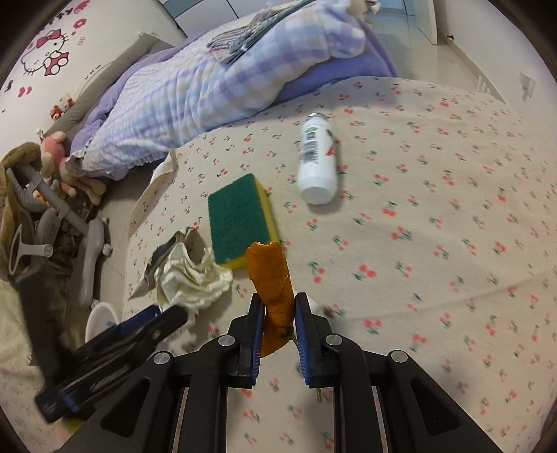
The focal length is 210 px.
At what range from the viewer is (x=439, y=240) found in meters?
0.154

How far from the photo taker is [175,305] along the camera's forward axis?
0.164 m

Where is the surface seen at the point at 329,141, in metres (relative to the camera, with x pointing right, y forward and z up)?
(0.049, 0.195, 0.104)

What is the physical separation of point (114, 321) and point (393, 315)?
0.563 metres

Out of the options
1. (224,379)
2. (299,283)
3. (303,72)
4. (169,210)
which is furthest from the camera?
(169,210)

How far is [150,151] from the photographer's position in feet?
1.685

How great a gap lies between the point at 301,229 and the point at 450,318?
16.2 centimetres

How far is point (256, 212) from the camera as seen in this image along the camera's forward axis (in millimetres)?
195

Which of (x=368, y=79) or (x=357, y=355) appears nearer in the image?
(x=357, y=355)

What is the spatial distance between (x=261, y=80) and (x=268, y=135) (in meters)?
0.083

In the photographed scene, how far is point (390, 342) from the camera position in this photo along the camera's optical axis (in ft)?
0.467

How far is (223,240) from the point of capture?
199 millimetres

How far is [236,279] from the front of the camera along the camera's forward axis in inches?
8.35

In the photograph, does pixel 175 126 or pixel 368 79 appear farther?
pixel 175 126

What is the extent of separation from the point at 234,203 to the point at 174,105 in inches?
14.46

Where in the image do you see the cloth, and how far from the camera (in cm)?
(435, 215), 16.3 cm

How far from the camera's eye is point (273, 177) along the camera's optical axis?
0.241m

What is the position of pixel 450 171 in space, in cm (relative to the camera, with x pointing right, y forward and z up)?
(18.5, 16.8, 8.0)
